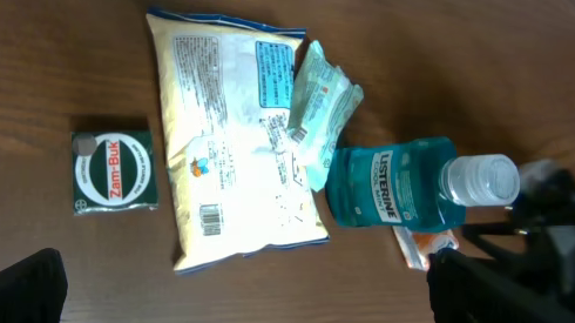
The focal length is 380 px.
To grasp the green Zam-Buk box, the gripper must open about 2 inches.
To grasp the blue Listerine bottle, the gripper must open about 3 inches.
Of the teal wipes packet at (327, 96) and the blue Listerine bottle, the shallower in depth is the blue Listerine bottle.
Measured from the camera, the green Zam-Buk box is 12 inches away.
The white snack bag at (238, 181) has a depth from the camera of 12 inches.
